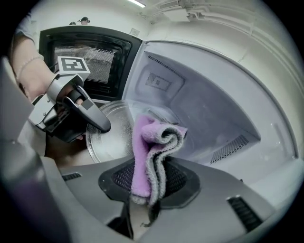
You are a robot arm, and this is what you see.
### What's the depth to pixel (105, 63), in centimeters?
16.3 centimeters.

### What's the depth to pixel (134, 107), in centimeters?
25.1 centimeters.

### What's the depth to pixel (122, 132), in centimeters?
17.4 centimeters.

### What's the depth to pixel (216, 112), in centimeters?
22.7 centimeters.

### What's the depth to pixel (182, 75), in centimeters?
27.3 centimeters.

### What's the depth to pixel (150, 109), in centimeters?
29.7 centimeters.

